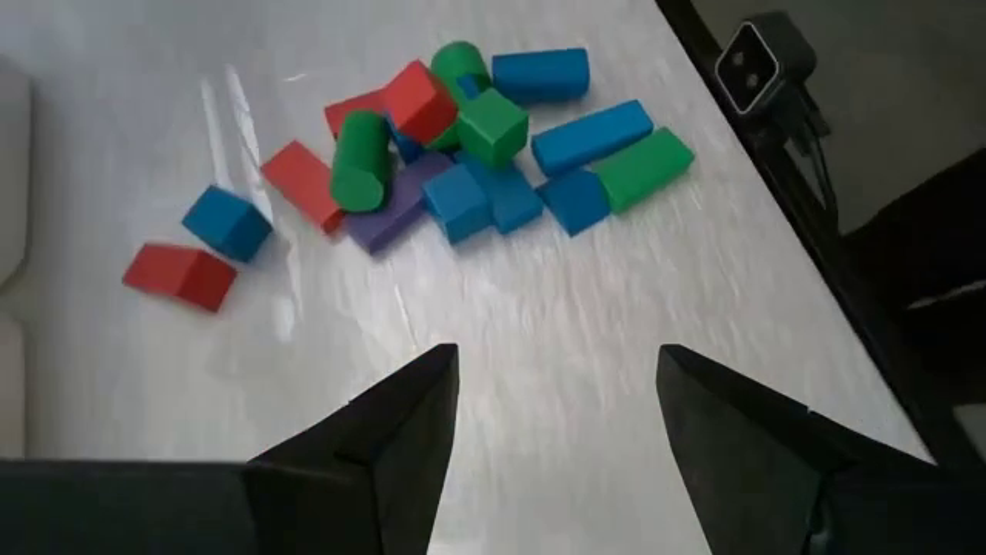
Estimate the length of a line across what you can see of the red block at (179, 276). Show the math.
True span ≈ 2.9 cm
Opposite edges: (173, 297), (189, 246)
Span in pixels = √((189 − 173)² + (297 − 246)²) = 53 px
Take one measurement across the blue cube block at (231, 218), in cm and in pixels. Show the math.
True span ≈ 3.1 cm
Opposite edges: (211, 248), (244, 201)
Span in pixels = √((244 − 211)² + (248 − 201)²) = 57 px
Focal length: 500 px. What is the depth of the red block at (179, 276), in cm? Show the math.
Distance from the camera = focal length × true span ÷ span in pixels = 500 × 2.9 ÷ 53 = 27.4 cm
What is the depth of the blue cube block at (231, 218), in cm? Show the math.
Distance from the camera = focal length × true span ÷ span in pixels = 500 × 3.1 ÷ 57 = 27.2 cm
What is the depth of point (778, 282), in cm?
29.0
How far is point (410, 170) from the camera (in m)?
0.302
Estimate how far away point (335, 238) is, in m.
0.306
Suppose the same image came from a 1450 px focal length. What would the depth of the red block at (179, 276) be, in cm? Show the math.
Distance from the camera = focal length × true span ÷ span in pixels = 1450 × 2.9 ÷ 53 = 79.3 cm
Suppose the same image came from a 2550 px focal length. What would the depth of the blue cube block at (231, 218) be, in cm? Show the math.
Distance from the camera = focal length × true span ÷ span in pixels = 2550 × 3.1 ÷ 57 = 138.7 cm
